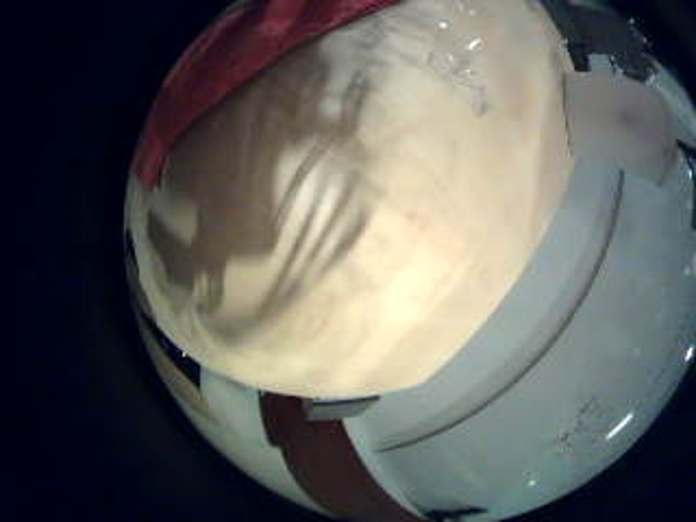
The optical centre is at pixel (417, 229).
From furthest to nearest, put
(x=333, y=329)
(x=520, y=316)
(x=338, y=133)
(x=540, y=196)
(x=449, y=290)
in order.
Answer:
(x=520, y=316), (x=540, y=196), (x=449, y=290), (x=333, y=329), (x=338, y=133)

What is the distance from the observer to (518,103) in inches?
4.23

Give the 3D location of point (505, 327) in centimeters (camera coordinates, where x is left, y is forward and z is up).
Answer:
(-36.1, 55.8, -40.1)

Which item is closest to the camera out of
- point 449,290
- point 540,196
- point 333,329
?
point 333,329

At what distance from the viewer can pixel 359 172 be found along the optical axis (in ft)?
0.246

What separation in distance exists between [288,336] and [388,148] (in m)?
0.142

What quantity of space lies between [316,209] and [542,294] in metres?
0.753

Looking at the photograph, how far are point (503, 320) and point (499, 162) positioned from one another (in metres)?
0.694

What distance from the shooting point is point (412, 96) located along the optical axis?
2.78 inches

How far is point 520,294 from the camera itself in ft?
1.888

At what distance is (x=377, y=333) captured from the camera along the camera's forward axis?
12.6 centimetres

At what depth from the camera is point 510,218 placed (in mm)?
160

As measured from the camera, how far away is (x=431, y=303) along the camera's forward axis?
146 mm

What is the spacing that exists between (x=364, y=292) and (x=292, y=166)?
0.281 ft

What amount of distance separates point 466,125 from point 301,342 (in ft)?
0.643

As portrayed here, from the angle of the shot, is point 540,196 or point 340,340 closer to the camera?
point 340,340

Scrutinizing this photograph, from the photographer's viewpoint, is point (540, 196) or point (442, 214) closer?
point (442, 214)

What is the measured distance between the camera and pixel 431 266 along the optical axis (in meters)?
0.125

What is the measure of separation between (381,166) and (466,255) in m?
0.106

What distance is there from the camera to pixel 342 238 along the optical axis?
83mm

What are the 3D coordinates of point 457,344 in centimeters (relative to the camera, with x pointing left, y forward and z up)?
(-6.8, 23.9, -19.6)

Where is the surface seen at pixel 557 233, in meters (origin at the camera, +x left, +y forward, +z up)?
(-0.594, 0.558, -0.017)

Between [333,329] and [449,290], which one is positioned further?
[449,290]
